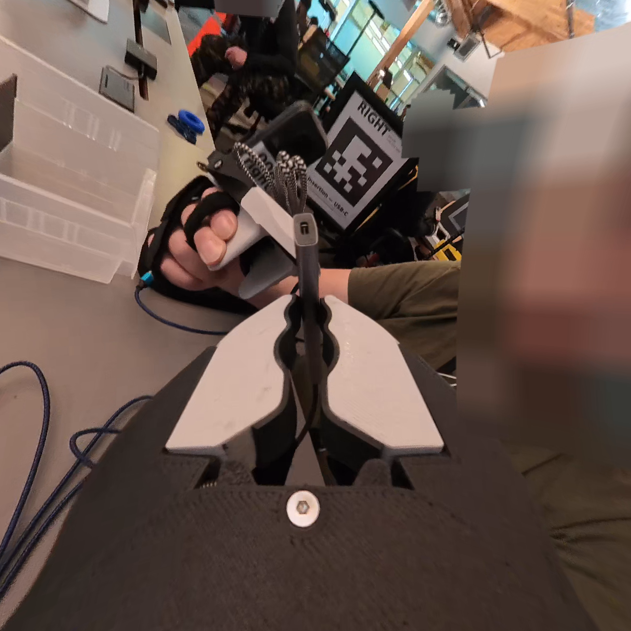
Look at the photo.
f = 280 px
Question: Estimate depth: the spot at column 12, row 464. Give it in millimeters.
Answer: 191 millimeters

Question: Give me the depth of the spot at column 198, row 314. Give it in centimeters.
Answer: 36.8 centimeters

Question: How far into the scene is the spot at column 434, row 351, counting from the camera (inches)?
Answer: 15.9 inches

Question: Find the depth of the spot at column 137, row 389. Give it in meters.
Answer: 0.270 meters

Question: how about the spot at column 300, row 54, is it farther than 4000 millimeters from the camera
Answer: no

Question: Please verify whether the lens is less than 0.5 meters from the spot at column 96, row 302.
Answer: yes

